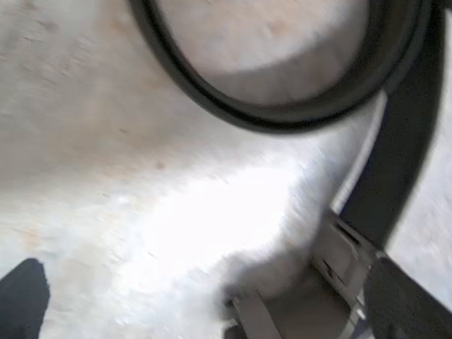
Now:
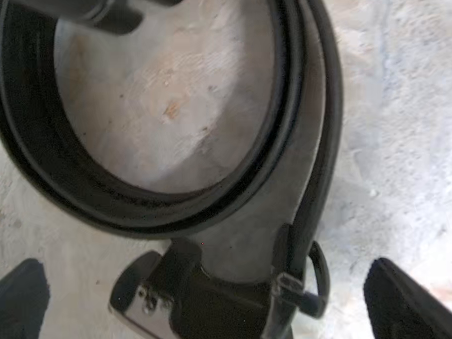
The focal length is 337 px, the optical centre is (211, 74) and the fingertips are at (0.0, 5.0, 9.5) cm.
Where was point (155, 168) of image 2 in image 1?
[235, 65]
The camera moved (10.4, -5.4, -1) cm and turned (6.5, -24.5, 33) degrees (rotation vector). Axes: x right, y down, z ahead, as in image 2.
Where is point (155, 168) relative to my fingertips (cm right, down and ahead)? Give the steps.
Match in image 1: (235, 65)
Lens distortion: small
With the camera's turn undone = (235, 65) rotated by (-6.5, 24.5, -33) degrees = (387, 45)
Shift in x = 387 - 155 = 232 px
Pixels from centre = 387 - 211 = 176 px
Depth = (focal length * move right - pixels from centre * move ahead) / shift = (337 * 10.4 - 176 * (-1)) / 232 = (3504.8 - (-176)) / 232 = 3680.8 / 232 = 15.9 cm
Right of the camera ~ -2.6 cm
Down from the camera ~ 4.1 cm
From the fingertips = (right, down, depth) - fingertips = (-2.6, 4.1, 15.9) - (0.0, 5.0, 9.5) = (-2.6, -0.9, 6.4) cm
Between the fingers? no
